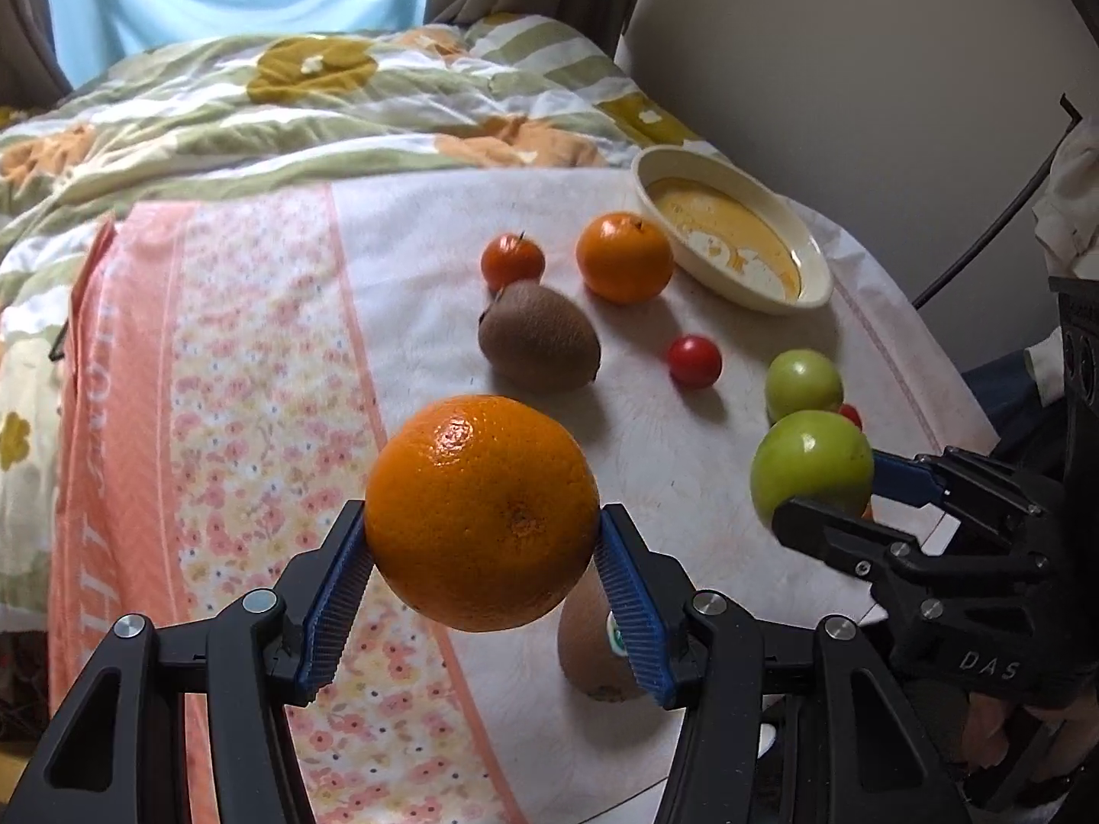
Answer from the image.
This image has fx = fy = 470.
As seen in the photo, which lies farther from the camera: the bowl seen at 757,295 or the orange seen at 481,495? bowl
